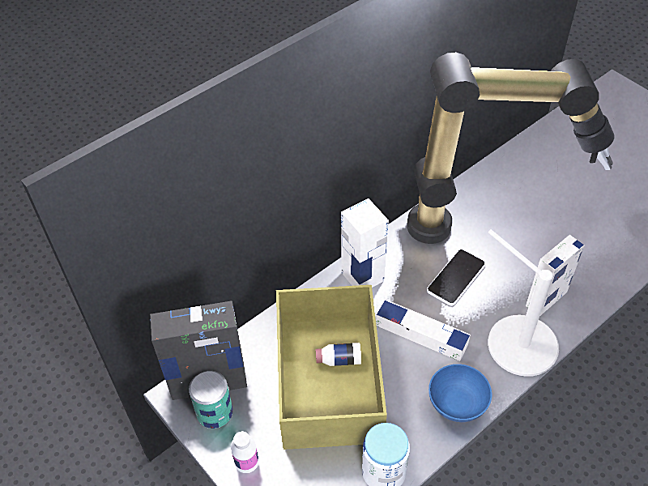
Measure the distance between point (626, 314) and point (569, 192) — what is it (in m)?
0.687

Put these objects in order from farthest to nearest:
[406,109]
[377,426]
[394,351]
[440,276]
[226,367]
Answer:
[406,109] > [440,276] > [394,351] > [226,367] > [377,426]

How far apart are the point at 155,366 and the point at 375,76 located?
866 mm

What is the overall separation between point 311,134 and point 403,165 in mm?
442

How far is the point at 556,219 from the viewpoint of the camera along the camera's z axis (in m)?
1.943

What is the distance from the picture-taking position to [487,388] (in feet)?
5.310

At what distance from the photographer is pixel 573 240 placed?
1.680 metres

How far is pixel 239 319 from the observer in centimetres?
208.0

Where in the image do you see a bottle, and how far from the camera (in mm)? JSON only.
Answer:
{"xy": [245, 453], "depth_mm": 1497}

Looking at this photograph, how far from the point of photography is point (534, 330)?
65.18 inches

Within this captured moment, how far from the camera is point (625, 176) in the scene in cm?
202.7

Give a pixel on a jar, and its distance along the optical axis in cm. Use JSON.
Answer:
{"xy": [385, 455], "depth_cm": 143.2}

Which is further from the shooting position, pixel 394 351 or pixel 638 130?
pixel 638 130

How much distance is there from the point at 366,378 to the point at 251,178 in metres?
0.496

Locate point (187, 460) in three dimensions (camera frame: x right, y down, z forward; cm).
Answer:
(-37.6, 59.9, 221.7)

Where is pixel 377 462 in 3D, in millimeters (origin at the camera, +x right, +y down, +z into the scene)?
(96, 392, 1433)

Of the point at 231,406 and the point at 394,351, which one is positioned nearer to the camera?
the point at 231,406

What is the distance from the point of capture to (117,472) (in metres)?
2.199

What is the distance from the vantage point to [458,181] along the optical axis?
2.026 meters
